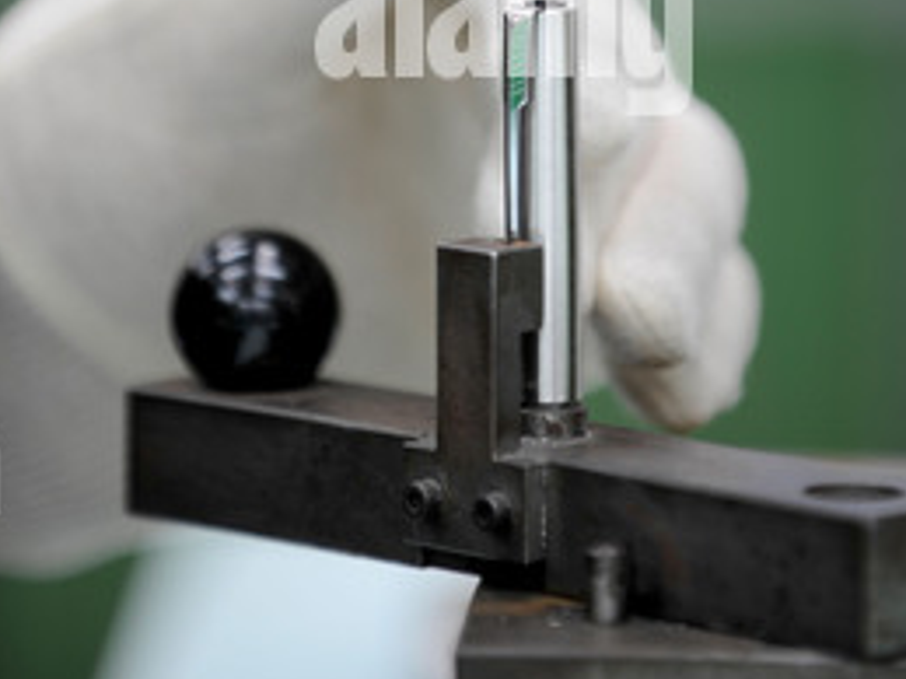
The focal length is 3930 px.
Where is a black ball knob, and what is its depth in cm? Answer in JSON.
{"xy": [253, 313], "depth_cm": 65.8}
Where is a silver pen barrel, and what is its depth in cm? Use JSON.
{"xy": [543, 183], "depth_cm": 60.4}
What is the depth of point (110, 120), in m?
0.794
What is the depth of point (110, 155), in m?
0.795
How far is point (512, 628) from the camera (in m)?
0.574
